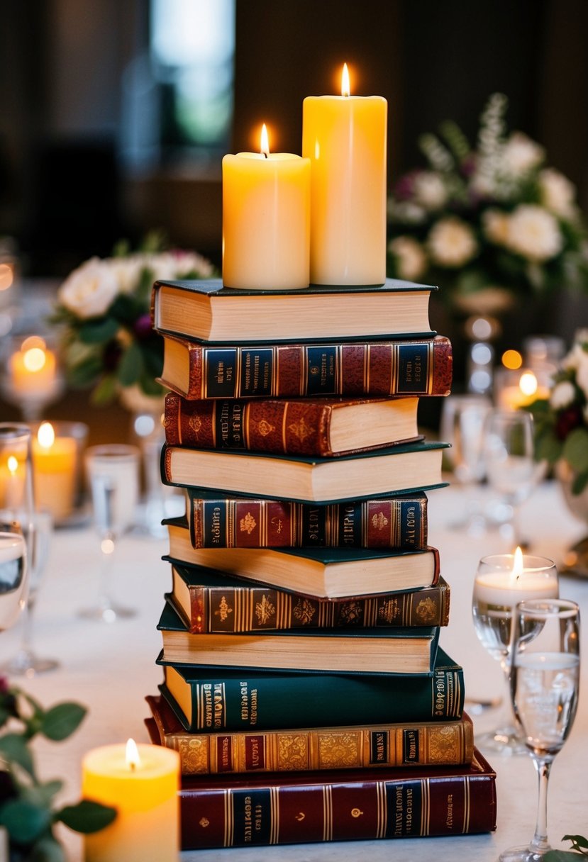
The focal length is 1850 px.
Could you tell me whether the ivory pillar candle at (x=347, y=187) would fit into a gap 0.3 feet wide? Yes.
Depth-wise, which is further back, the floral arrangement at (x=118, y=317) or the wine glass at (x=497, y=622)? Of the pair the floral arrangement at (x=118, y=317) and the wine glass at (x=497, y=622), the one farther out is the floral arrangement.
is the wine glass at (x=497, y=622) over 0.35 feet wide No.
